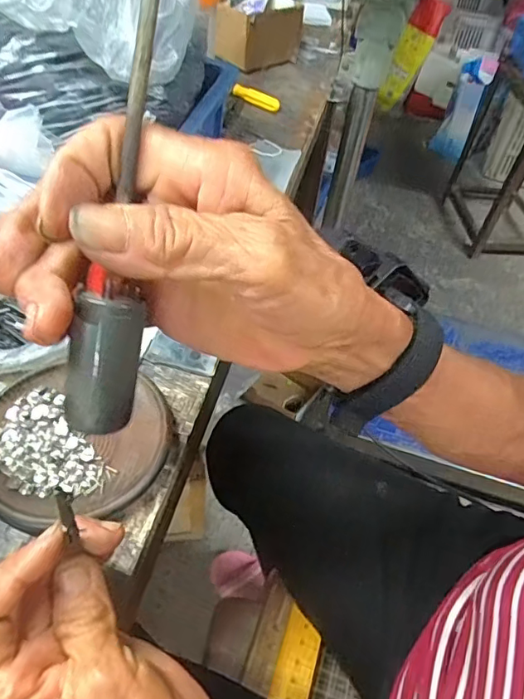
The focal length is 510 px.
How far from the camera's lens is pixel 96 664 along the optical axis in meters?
0.184

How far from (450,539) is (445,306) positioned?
107.0cm

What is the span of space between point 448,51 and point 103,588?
7.777ft

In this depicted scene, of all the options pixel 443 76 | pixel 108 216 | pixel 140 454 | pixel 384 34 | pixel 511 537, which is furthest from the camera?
pixel 443 76

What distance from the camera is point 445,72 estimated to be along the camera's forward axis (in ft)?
6.814

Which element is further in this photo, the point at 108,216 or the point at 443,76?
the point at 443,76

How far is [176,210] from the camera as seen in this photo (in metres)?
0.155

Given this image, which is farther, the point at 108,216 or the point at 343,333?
the point at 343,333

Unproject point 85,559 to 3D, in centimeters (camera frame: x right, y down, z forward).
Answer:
(-7.3, 8.7, 21.4)

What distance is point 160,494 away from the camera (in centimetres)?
30.8

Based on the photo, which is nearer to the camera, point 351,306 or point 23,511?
point 351,306

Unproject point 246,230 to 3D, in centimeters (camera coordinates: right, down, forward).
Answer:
(-0.5, -3.6, 15.3)

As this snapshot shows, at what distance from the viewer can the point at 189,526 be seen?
2.932 feet

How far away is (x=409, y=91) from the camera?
210.0 centimetres

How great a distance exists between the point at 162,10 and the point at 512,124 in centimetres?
181.3

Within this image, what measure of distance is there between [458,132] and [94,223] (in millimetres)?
2132

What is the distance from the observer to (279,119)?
0.635 meters

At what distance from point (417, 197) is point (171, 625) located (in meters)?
1.454

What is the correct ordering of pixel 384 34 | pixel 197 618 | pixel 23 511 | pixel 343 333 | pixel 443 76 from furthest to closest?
pixel 443 76 → pixel 197 618 → pixel 384 34 → pixel 23 511 → pixel 343 333

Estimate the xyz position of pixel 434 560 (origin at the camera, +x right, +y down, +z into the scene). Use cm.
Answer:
(14.6, 17.8, 43.6)

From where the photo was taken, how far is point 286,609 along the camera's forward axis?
0.465 metres

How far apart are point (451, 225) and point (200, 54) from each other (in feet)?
4.440

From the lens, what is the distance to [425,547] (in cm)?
43.8
